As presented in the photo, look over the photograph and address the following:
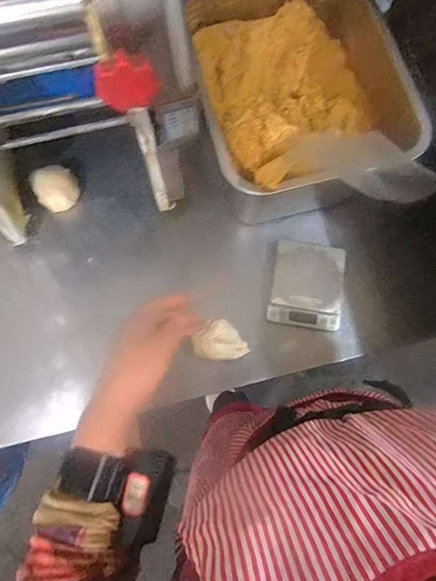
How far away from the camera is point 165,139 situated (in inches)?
16.29

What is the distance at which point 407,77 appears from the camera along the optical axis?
47.2 centimetres

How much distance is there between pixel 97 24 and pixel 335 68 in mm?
416

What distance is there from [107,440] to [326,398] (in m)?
0.28

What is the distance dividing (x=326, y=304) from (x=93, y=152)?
1.403ft

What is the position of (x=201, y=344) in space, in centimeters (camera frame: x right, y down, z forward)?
(-2.1, 7.2, 50.0)

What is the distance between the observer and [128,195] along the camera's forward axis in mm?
592

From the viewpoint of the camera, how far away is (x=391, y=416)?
350 mm

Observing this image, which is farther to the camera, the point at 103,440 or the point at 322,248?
the point at 322,248

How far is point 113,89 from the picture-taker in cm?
27.4

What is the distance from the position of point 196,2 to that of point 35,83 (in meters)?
0.28

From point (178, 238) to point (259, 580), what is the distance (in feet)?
1.57

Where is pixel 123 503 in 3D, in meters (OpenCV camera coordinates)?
(-0.076, 0.172, 0.303)

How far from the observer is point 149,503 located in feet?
0.97

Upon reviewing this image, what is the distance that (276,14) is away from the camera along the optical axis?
57.8cm

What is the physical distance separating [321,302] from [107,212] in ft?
1.17

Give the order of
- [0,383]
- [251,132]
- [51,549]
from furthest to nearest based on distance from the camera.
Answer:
[0,383] > [251,132] > [51,549]

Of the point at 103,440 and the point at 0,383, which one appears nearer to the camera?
the point at 103,440

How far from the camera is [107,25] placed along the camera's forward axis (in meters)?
0.26

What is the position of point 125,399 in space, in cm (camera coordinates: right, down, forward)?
(-8.5, 10.0, 34.3)

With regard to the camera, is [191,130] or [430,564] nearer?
[430,564]

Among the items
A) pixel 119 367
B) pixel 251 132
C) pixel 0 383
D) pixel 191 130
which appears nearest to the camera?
pixel 119 367

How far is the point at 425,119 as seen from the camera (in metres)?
0.47
